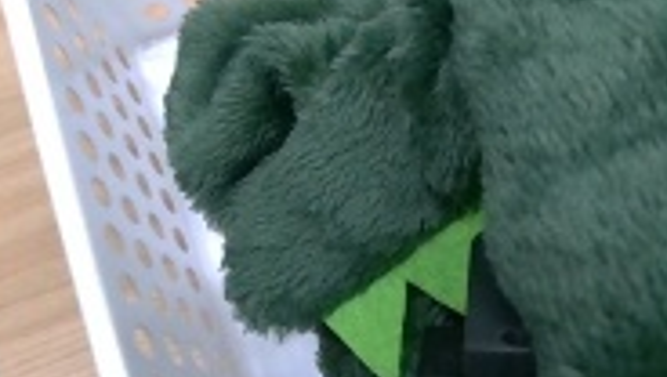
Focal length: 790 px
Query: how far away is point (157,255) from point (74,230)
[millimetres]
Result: 40 millimetres
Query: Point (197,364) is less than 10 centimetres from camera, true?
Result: no
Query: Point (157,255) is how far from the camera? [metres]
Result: 0.237 metres
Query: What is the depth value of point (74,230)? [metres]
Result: 0.199 metres
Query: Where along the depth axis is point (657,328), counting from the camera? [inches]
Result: 2.3 inches
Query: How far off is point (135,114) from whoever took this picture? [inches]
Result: 10.8 inches
